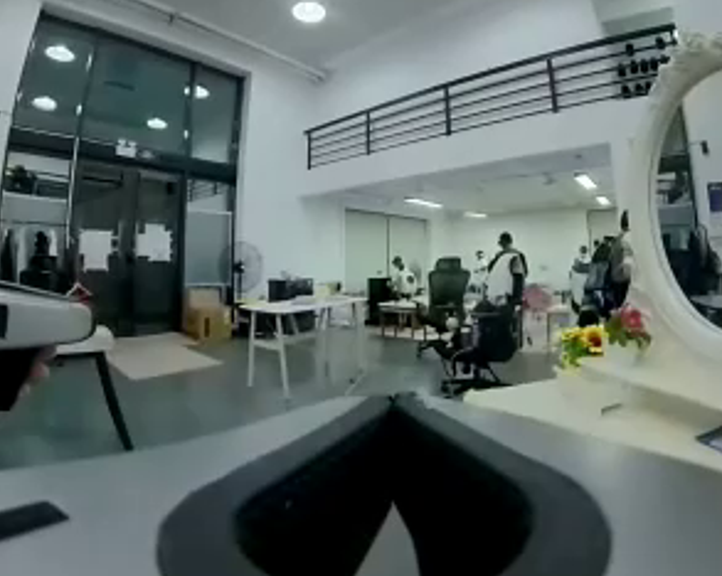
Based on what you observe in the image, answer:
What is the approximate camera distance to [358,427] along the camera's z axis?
0.095 m

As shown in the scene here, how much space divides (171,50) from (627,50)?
248.09 inches

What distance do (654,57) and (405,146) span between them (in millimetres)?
3483

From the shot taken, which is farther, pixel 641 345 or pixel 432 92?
pixel 432 92

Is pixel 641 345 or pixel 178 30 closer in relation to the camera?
pixel 641 345

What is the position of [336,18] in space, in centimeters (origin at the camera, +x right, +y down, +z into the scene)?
(-47.0, -426.0, 500.8)

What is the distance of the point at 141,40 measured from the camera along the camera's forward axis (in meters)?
4.302

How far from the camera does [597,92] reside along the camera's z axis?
3.431 meters

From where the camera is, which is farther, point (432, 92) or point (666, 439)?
point (432, 92)

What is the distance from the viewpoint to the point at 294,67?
603.9 cm

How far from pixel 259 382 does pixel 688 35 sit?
145.92 inches

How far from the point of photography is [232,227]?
5830 millimetres

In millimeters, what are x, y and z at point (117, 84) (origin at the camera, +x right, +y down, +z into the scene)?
(-3498, -2681, 4288)

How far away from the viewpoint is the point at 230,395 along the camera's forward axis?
3157mm

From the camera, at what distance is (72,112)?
392.6cm

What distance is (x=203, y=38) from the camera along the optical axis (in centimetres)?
479.1

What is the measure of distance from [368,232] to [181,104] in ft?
12.620

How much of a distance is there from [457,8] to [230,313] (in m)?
5.623

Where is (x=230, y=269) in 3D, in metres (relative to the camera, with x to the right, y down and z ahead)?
(-2.054, -0.254, 5.797)

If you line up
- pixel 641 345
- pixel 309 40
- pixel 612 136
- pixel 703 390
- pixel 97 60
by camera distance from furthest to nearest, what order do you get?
pixel 309 40 > pixel 97 60 > pixel 612 136 > pixel 641 345 > pixel 703 390

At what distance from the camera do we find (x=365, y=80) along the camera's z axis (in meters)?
5.635

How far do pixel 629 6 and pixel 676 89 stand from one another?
193.51 inches

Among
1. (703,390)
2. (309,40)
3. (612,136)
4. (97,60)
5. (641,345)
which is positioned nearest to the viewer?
(703,390)
